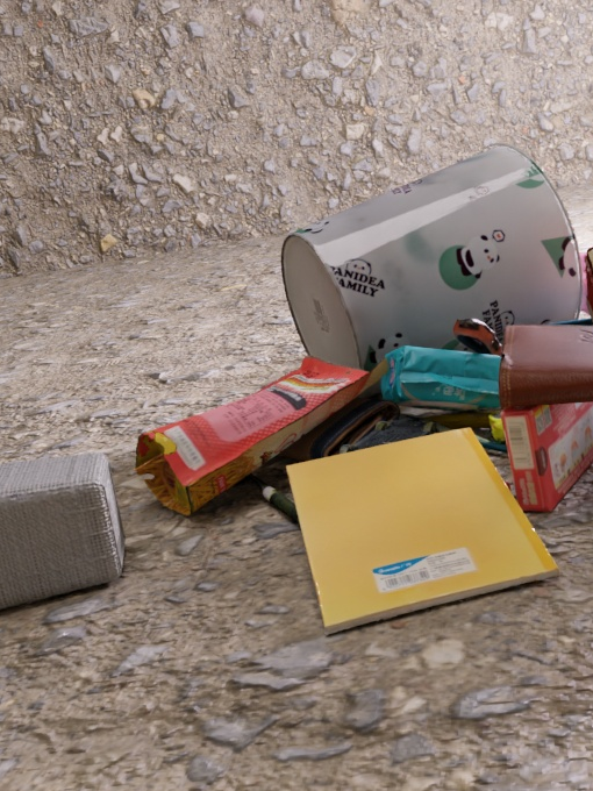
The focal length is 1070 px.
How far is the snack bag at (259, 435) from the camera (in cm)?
90.4
